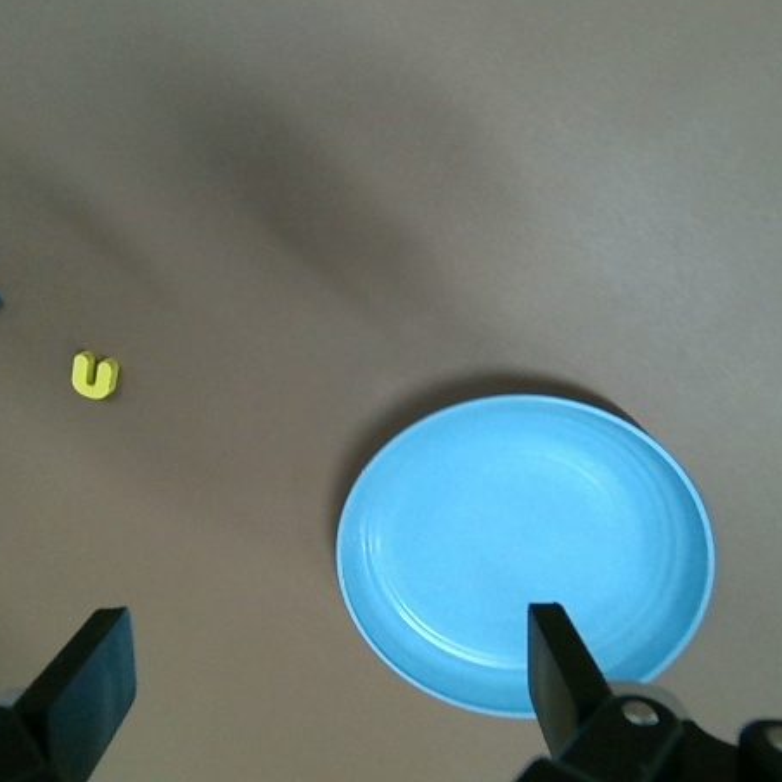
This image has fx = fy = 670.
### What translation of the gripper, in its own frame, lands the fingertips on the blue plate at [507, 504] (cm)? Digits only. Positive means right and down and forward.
[8.5, 3.8, 20.0]

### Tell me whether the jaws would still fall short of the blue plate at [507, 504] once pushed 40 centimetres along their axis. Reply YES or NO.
NO

